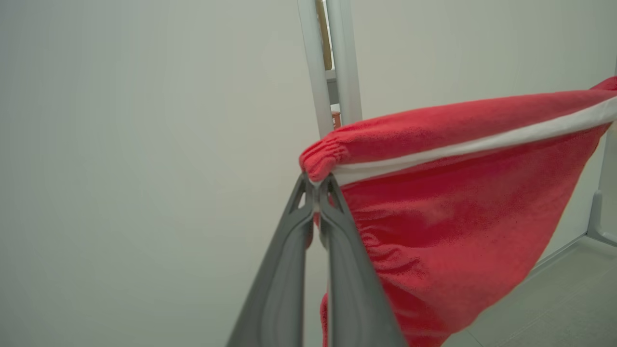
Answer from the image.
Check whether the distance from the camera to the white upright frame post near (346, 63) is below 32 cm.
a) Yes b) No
b)
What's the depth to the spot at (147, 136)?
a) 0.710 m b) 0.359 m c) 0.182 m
b)
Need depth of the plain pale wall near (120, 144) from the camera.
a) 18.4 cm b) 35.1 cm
b)
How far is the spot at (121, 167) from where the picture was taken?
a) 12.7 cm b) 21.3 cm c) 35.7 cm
c)
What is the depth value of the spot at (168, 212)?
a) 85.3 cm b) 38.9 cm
b)
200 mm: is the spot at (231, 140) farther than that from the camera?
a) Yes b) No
a)
